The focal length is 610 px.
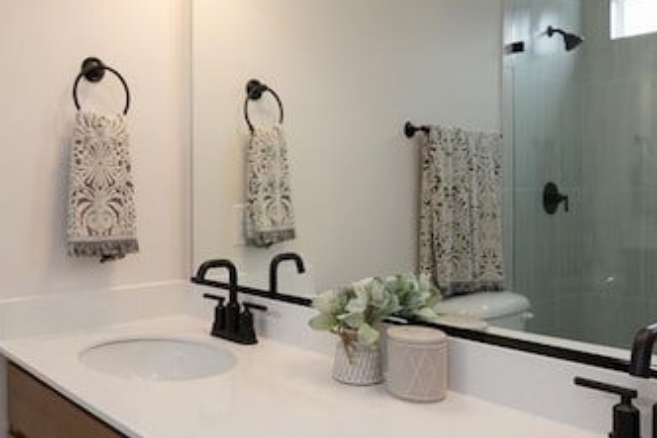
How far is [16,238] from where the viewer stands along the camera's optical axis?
1.37m

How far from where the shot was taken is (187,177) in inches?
68.6

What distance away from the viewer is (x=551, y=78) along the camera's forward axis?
1155mm

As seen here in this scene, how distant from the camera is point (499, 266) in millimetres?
1207

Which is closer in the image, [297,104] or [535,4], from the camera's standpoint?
[535,4]

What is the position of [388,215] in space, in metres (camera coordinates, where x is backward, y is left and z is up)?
(-1.39, -0.12, 0.01)

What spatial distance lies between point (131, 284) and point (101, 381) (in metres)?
0.53

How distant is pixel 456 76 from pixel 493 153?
182 mm

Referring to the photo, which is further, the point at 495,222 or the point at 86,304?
the point at 86,304

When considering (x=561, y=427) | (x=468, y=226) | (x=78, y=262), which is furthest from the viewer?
(x=78, y=262)

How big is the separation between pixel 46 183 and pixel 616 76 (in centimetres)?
122

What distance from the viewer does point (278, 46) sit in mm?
1611

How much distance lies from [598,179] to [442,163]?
29 centimetres

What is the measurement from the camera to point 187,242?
175 cm

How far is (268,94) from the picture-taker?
163 centimetres

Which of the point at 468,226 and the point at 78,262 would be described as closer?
the point at 468,226

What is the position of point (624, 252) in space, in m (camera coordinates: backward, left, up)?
(-1.08, -0.46, -0.05)

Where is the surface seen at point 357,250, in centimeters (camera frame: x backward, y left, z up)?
(-144, -6, -7)

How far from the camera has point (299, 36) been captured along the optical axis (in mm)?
1569

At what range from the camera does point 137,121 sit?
1.62 meters

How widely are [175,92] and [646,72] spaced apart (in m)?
1.15

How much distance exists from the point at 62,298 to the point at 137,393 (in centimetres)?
52

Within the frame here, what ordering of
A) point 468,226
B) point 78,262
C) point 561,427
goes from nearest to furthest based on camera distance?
point 561,427
point 468,226
point 78,262
